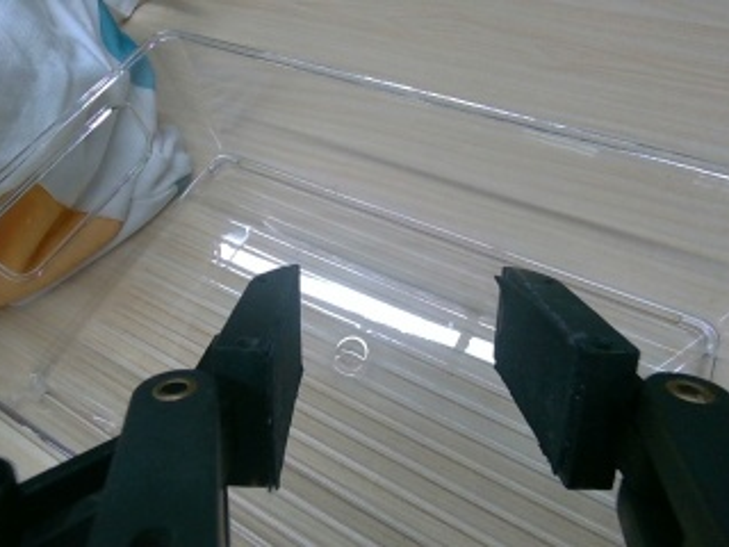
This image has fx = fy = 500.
Range to the spot at pixel (591, 436)?
=> The camera is separated from the spot at pixel (591, 436) by 7.5 cm.
Are the camera and the spot at pixel (26, 94) separated by more than 9.1 cm? Return a boolean.
=> True
Okay, how far behind the spot at pixel (238, 429) does the spot at pixel (354, 85) sit?
=> The extra depth of the spot at pixel (354, 85) over the spot at pixel (238, 429) is 22.6 cm.
